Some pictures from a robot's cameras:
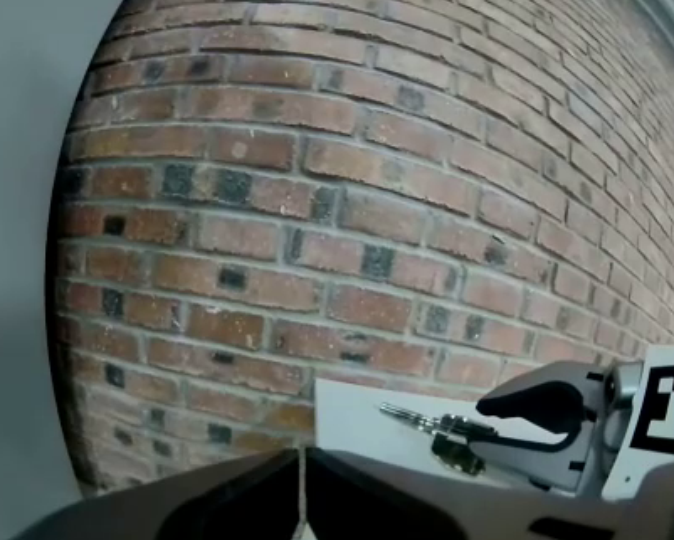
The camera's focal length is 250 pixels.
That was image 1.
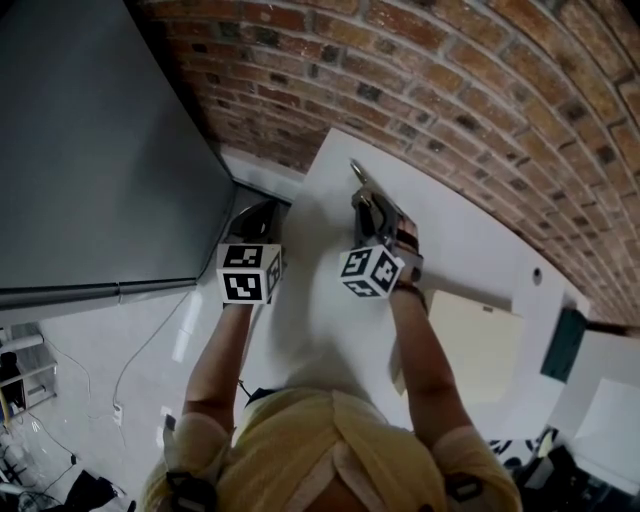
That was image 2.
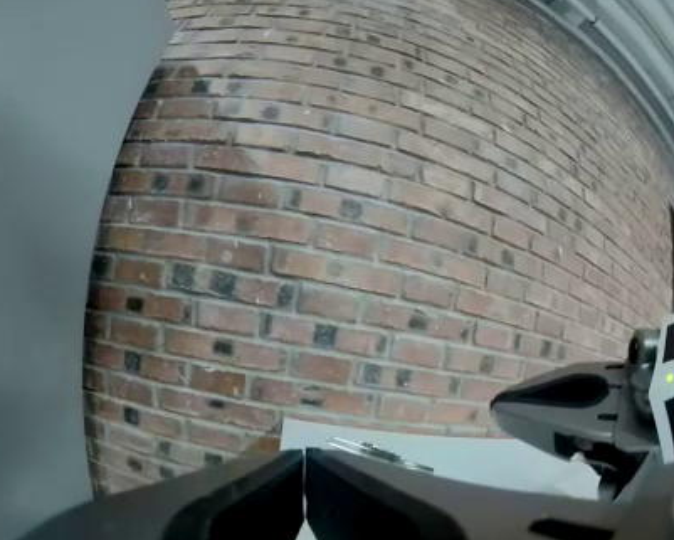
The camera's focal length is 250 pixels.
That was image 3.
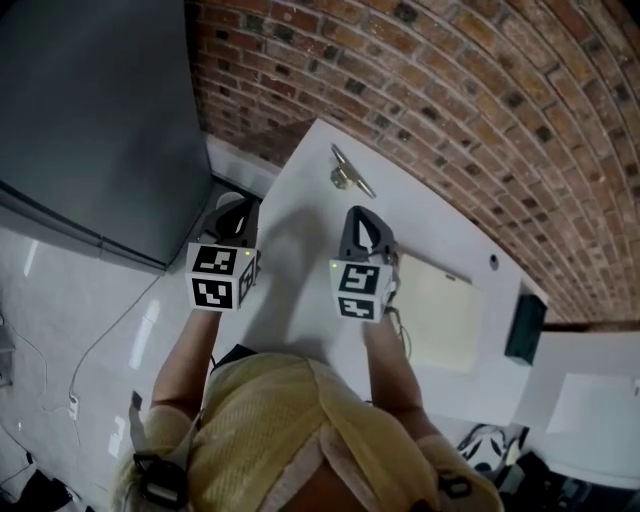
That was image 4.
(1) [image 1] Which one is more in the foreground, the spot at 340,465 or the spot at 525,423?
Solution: spot at 340,465
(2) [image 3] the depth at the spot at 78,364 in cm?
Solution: 27.8
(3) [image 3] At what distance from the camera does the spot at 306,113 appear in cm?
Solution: 48.7
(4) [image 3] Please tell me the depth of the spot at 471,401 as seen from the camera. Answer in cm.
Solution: 47.6
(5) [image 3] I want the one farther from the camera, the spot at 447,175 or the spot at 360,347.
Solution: spot at 447,175
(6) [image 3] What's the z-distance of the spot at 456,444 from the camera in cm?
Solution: 41.8
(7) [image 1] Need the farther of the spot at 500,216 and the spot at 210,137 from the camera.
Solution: spot at 500,216
